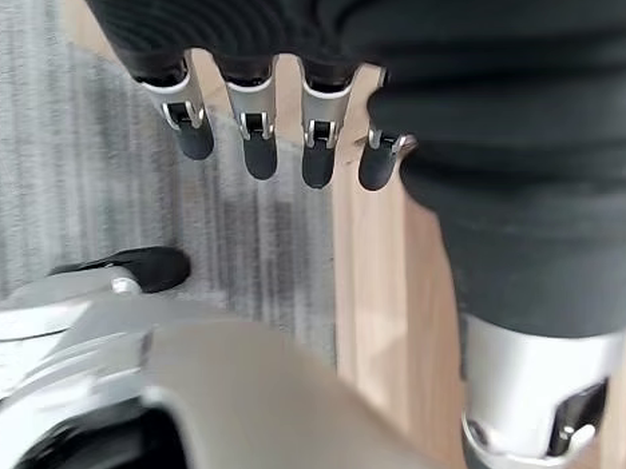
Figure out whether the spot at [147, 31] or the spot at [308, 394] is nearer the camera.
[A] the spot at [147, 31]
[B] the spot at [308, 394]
[A]

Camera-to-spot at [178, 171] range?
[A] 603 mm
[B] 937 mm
[A]

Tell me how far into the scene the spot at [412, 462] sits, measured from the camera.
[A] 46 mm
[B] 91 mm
[B]

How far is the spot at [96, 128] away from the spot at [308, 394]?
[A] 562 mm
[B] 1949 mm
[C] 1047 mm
[A]

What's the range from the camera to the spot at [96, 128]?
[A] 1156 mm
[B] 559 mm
[B]

